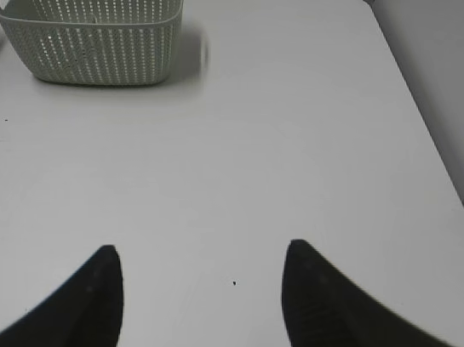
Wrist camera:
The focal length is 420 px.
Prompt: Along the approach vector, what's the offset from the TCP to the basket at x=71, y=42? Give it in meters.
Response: Approx. 0.387 meters.

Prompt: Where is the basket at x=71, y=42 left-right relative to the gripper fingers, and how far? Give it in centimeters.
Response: 13.8 centimeters to the left.

